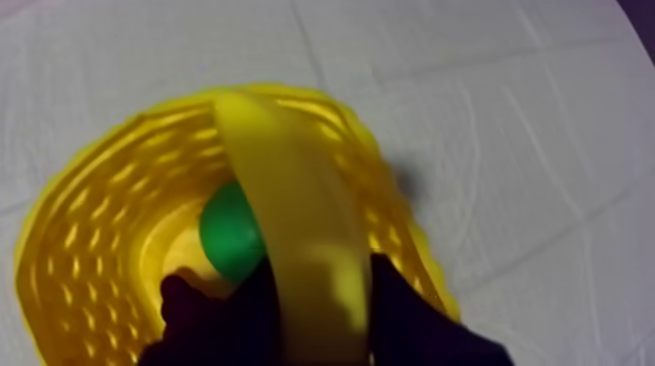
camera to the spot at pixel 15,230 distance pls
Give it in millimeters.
212 millimeters or so.
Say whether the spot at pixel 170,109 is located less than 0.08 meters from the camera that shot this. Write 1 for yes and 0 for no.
0
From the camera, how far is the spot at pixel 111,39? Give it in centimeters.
I'd say 25.9 centimeters.
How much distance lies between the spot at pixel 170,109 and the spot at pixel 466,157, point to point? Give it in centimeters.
~21.8 centimeters
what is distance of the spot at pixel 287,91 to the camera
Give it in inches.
About 6.4 inches.
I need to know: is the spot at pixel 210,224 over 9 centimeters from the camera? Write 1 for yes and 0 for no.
1
